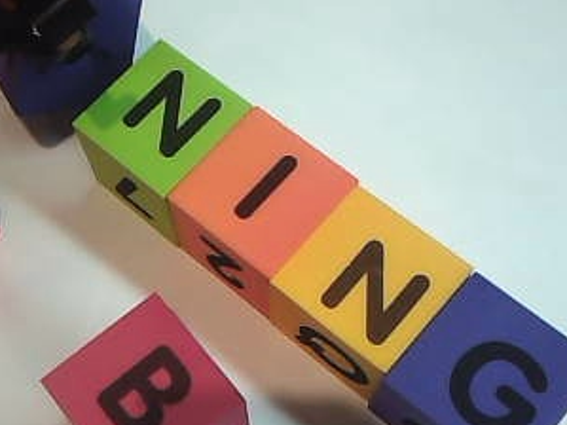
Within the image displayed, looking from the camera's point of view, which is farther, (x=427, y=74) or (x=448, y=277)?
(x=427, y=74)

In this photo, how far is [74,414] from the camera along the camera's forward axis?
0.925 feet

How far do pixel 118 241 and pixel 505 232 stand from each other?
16.0 centimetres

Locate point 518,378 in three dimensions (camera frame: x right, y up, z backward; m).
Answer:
(0.076, -0.054, -0.291)

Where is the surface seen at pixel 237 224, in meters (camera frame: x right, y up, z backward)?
(-0.016, -0.004, -0.311)

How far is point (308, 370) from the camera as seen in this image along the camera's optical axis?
1.118ft

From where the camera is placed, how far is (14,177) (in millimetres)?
374

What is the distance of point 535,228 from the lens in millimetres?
367

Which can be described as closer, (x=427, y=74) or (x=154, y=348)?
(x=154, y=348)

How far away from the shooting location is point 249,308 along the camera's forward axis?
35.1cm

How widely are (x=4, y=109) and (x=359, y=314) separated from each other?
7.72 inches

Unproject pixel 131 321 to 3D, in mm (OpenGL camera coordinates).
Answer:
(-53, -38, -296)

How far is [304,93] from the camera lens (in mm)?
392

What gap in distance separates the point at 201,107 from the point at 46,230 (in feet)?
0.301

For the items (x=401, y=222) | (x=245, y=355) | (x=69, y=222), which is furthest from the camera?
(x=69, y=222)

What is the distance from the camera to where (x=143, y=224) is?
1.198 feet

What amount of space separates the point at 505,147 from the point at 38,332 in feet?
0.695

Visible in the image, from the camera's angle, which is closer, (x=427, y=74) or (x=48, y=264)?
(x=48, y=264)

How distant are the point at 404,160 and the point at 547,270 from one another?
7.3 cm

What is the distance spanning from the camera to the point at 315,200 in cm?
31.5

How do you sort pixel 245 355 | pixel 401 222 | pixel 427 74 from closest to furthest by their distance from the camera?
pixel 401 222, pixel 245 355, pixel 427 74

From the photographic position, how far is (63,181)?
373mm

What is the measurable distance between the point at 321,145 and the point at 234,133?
6.6cm
